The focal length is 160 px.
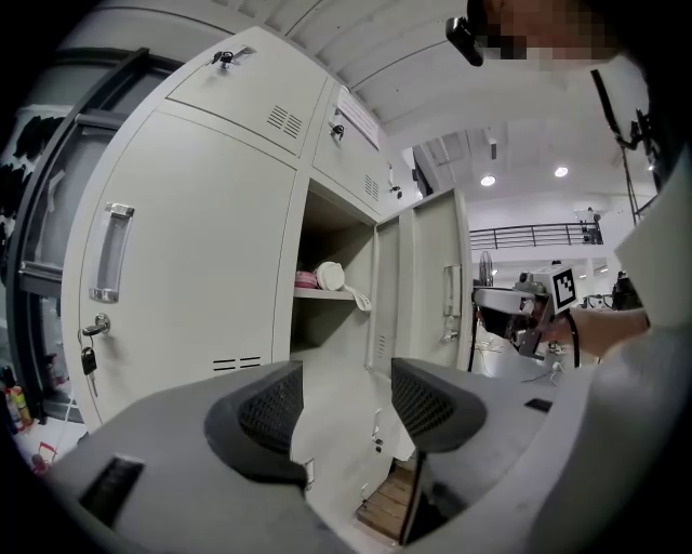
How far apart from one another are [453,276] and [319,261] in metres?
0.508

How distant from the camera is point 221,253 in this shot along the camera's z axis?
0.178 metres

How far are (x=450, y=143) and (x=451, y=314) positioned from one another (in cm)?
506.8

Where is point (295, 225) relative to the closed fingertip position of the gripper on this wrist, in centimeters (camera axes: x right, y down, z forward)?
(-9.3, -14.1, 15.2)

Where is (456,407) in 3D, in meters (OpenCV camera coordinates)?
(0.048, 0.056, 0.051)

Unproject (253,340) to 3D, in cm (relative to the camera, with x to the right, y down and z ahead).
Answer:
(-13.1, 8.9, 20.5)

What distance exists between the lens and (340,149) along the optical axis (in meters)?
0.349

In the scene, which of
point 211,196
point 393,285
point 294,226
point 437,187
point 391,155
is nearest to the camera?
point 211,196

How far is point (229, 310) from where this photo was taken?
184 millimetres

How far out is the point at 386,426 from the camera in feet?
1.495

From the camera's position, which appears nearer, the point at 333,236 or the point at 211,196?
the point at 211,196

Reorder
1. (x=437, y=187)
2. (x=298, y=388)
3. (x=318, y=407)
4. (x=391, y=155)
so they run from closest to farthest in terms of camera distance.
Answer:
1. (x=298, y=388)
2. (x=318, y=407)
3. (x=391, y=155)
4. (x=437, y=187)

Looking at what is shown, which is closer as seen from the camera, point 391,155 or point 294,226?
point 294,226

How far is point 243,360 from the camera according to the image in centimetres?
19.1

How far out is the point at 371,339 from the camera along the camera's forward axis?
430 mm

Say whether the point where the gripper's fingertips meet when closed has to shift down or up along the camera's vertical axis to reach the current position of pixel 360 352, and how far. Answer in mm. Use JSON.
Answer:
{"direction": "down", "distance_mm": 169}

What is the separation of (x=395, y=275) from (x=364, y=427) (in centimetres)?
48.4

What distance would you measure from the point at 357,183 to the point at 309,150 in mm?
155

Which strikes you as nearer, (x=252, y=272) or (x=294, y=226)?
(x=252, y=272)

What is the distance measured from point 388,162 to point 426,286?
0.522m

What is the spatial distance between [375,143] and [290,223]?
49.2cm

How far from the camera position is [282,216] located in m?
0.244

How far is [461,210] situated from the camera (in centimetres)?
25.2

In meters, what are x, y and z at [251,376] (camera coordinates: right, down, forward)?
(-0.055, 0.058, 0.079)

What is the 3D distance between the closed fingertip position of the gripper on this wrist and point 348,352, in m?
0.422

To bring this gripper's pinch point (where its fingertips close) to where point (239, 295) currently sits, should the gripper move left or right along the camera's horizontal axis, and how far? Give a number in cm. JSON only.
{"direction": "left", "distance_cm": 15.1}

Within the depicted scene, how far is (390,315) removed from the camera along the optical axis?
39.2cm
